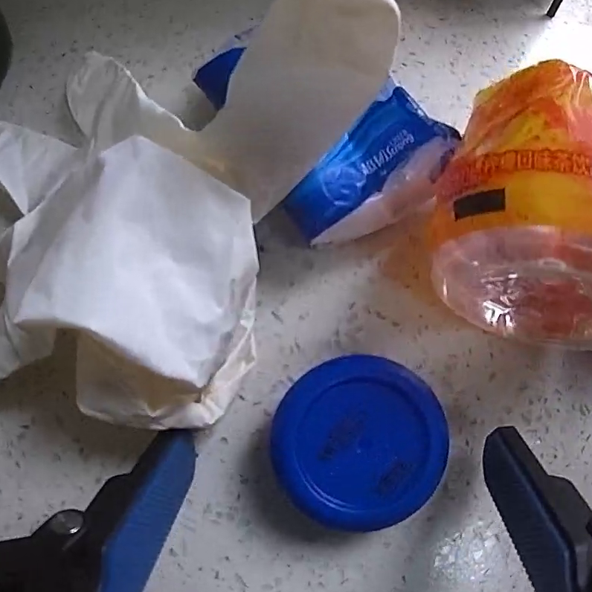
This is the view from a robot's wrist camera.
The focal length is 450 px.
(1) How wide is the round blue lid, for grasping purposes? Use centimeters.
Solution: 4.5 cm.
(2) Estimate, in the real 3D scene, the distance from the round blue lid near (359, 433) to the blue packet near (380, 172). Use centimeters.
Solution: 7.2 cm.
